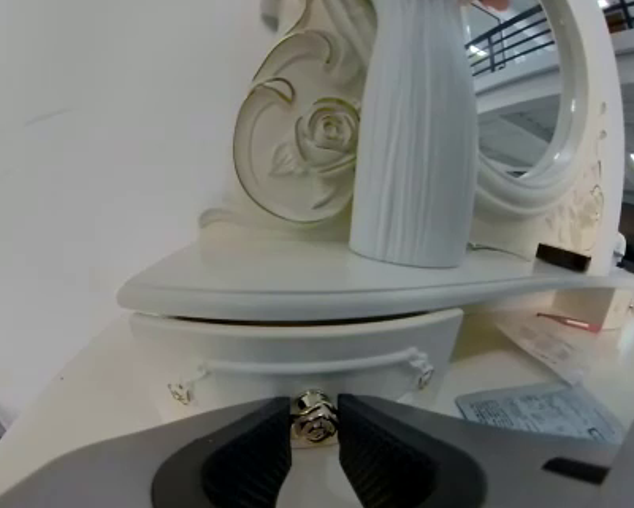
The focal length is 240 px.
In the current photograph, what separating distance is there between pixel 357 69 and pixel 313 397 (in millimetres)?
260

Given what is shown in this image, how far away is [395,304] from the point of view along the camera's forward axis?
0.101 metres

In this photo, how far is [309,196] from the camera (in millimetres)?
217

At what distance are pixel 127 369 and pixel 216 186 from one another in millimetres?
172

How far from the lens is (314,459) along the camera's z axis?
106mm

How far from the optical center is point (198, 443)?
5.4cm

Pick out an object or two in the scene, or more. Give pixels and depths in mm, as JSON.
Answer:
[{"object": "small curved drawer", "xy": [295, 351], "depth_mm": 96}]

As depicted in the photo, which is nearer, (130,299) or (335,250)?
(130,299)

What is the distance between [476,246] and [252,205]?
250mm

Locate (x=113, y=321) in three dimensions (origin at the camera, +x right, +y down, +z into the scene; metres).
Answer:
(-0.230, 0.069, 0.213)

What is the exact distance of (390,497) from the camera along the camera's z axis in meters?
0.053

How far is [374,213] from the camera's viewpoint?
0.515 feet

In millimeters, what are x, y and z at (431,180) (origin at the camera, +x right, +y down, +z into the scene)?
(70, -46, 137)

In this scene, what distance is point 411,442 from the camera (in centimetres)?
5.4

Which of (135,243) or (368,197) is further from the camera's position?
(135,243)

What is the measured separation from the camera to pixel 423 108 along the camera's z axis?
13.0cm

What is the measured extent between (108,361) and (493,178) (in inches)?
16.76
